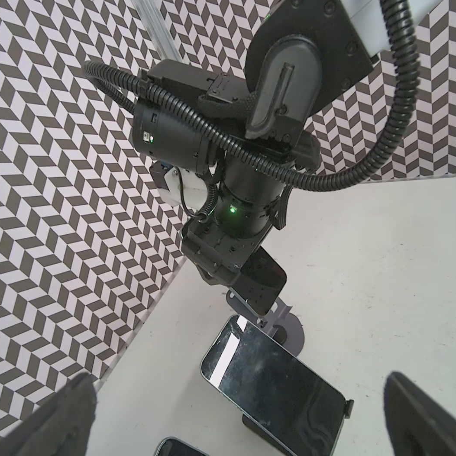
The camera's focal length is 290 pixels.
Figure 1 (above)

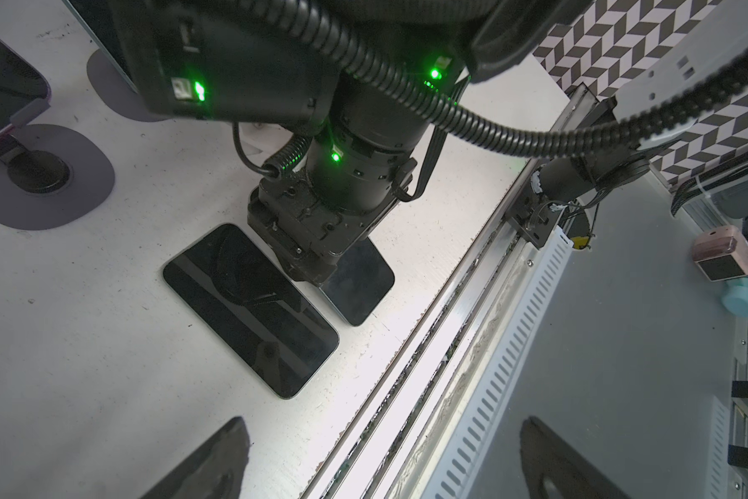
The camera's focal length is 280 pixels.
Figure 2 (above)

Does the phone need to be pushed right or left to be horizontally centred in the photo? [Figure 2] right
